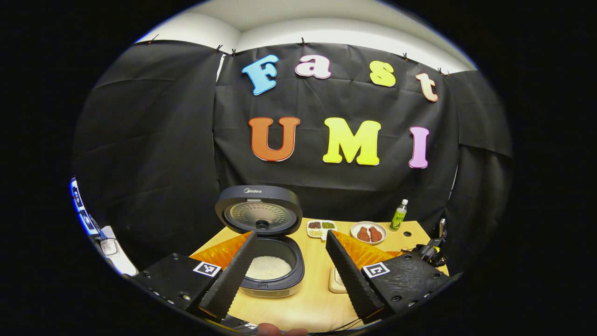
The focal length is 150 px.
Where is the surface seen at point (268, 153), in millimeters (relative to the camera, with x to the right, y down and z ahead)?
(-166, -112, 863)

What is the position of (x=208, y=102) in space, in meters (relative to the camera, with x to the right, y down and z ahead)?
(-0.561, -0.484, 0.733)

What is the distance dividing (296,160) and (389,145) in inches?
22.77

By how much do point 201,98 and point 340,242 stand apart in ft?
3.32

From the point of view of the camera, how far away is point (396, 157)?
760mm

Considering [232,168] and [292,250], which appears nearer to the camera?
[292,250]

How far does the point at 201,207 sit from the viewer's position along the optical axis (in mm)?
795

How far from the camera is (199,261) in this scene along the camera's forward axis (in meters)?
0.07

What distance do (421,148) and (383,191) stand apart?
1.343ft

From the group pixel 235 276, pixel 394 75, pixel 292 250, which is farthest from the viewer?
pixel 394 75

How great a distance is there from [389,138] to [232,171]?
1.02 meters

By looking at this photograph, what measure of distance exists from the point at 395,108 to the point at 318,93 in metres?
0.50

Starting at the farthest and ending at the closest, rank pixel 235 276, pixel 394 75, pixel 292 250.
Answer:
pixel 394 75 → pixel 292 250 → pixel 235 276

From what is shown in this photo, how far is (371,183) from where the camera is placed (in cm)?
81.6

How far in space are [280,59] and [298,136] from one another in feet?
2.06

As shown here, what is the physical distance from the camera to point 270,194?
29.4 cm

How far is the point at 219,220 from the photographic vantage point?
0.93 m

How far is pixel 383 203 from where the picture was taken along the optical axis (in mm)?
822

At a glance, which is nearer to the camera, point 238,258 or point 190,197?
point 238,258

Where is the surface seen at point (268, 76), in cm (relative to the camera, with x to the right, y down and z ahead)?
(-17.5, -67.2, 75.6)

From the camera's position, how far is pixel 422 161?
68.1 cm

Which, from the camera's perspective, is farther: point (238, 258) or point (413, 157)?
point (413, 157)

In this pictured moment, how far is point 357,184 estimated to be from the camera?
32.35 inches
